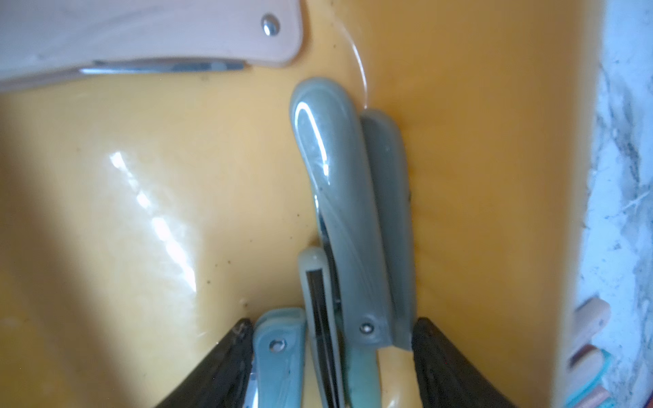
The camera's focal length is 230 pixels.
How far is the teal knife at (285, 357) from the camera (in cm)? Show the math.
Actual size ~ 2.0 cm
Opposite edges: (254, 357), (304, 358)
Size in the image = sqrt((304 - 254)**2 + (358 - 357)**2) = 50 px
Depth = focal length * actual size / size in the image = 230 * 2.0 / 50 = 9.2 cm
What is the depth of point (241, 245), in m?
0.09
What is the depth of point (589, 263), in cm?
17.2
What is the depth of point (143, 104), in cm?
7.3
